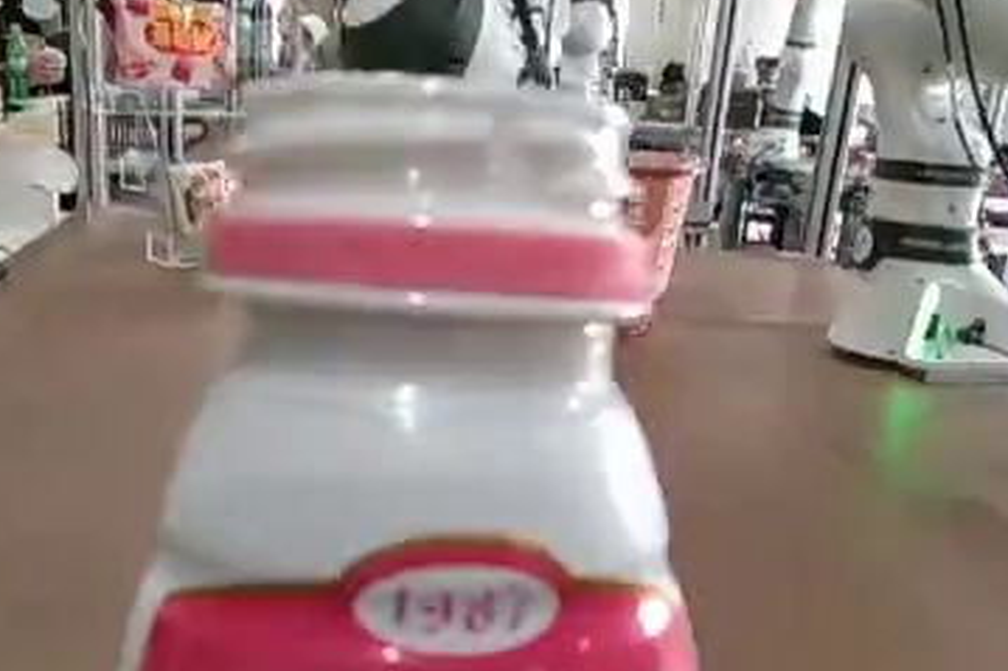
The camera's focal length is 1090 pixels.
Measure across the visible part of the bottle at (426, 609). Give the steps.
True size ≈ 4.5 cm
Opposite edges: (133, 609), (683, 609)
Apparent size = 683 - 133 = 550 px
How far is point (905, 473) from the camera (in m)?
0.83
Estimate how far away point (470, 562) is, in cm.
8.1
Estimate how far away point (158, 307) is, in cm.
111.6
